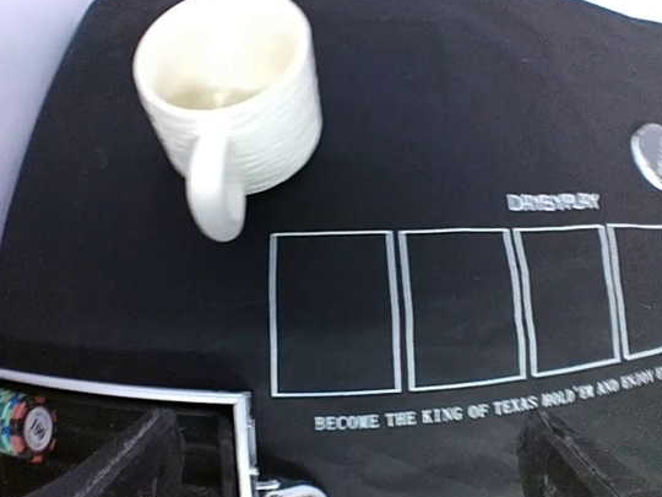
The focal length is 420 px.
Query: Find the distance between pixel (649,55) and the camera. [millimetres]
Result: About 304 mm.
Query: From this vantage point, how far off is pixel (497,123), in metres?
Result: The depth is 0.273 m.
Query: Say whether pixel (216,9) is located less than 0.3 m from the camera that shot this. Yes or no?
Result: yes
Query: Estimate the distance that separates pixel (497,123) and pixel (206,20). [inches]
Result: approx 8.1 in
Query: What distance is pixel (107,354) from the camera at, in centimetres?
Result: 22.6 cm, roughly.
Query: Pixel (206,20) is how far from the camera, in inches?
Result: Estimated at 8.1 in.
